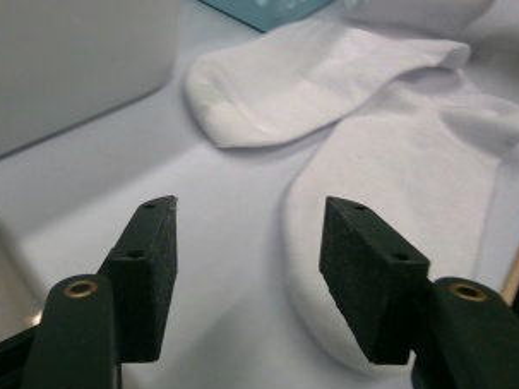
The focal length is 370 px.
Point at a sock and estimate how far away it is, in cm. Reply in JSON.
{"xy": [406, 158], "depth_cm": 19.5}
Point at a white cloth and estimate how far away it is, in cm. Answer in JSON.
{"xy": [439, 17], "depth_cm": 26.5}
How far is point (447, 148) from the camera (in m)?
0.203
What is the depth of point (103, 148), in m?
0.178
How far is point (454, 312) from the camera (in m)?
0.061
